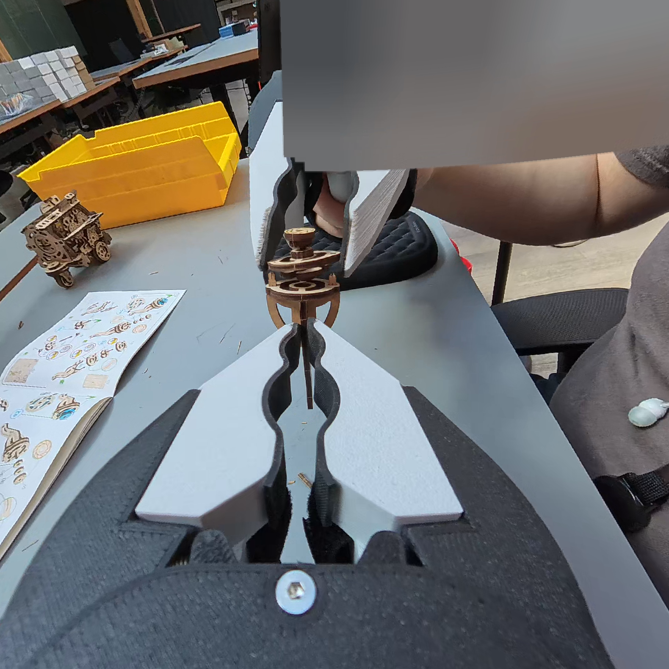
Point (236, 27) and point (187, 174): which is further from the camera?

point (236, 27)

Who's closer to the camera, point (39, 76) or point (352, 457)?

point (352, 457)

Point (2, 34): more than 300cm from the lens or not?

yes

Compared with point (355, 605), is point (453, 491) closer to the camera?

no

